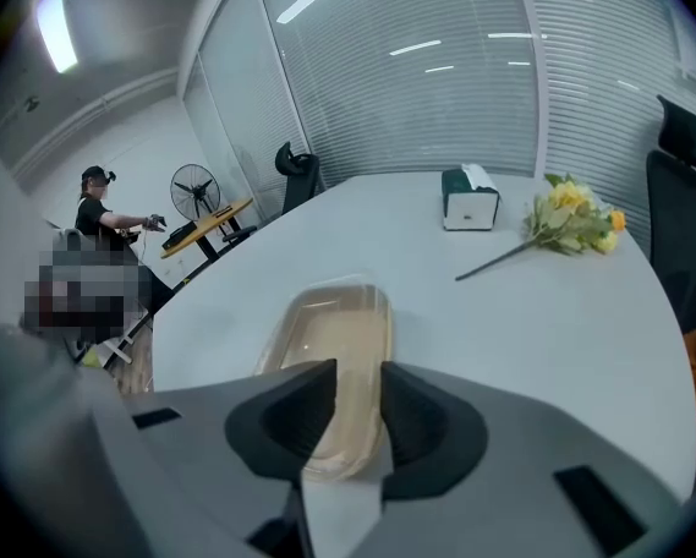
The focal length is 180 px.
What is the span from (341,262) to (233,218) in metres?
1.774

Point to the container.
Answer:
(329, 349)

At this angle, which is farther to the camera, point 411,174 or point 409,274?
point 411,174

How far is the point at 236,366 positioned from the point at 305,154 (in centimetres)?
97.7

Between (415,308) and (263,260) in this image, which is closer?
(415,308)

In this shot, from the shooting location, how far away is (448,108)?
0.431 metres

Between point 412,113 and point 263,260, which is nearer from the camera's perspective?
point 263,260

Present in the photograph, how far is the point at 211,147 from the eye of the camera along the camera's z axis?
1642 millimetres

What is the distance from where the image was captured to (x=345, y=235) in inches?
15.07

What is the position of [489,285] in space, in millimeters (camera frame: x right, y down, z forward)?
(171, 10, 187)

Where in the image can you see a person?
(97, 213)

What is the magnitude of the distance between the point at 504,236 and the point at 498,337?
193mm

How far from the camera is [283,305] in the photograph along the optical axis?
0.897 ft

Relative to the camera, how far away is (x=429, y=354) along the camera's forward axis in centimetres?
15.9

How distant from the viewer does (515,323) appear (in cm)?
14.5

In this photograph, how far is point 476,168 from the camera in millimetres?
265

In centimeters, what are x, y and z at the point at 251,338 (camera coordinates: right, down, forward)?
(-13.6, 8.4, 24.0)

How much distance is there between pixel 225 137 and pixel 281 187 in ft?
2.999

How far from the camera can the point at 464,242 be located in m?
0.258
